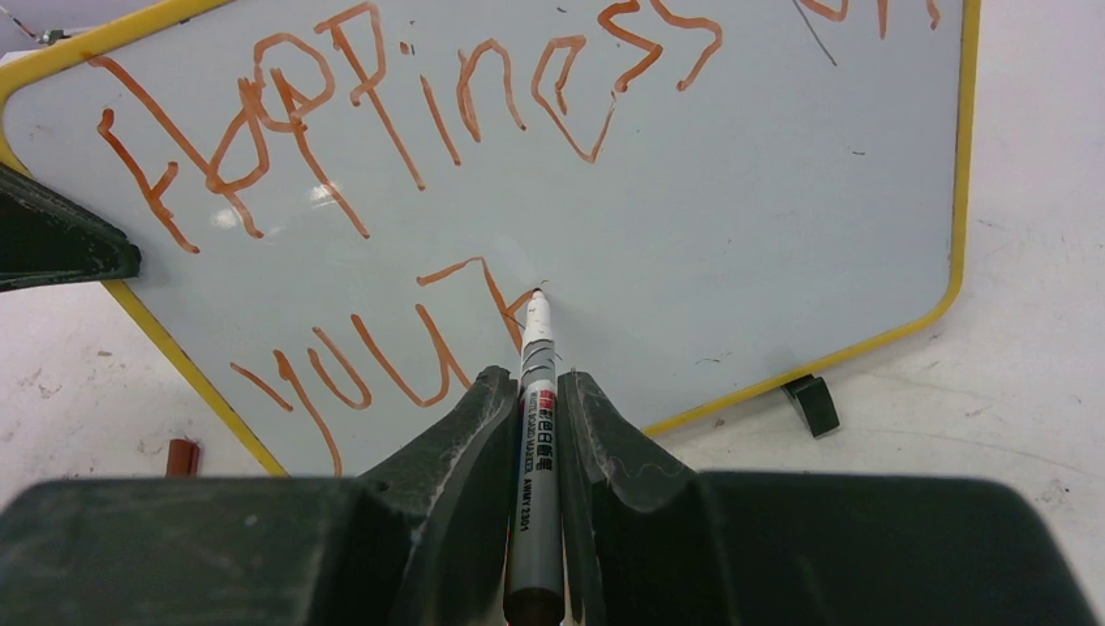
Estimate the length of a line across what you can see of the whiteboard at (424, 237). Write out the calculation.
Physical span ≈ 30.0 cm
Endpoints: (132, 237), (962, 237)
Span in the image = 962 − 132 = 830 px
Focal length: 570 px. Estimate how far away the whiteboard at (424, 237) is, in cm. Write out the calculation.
Distance = focal length × physical span ÷ span in the image = 570 × 30.0 ÷ 830 = 20.6 cm
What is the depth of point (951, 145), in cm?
20.5
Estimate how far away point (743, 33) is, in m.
0.18
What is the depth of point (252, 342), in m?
0.20
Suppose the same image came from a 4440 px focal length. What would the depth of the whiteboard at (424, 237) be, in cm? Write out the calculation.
Distance = focal length × physical span ÷ span in the image = 4440 × 30.0 ÷ 830 = 160.5 cm
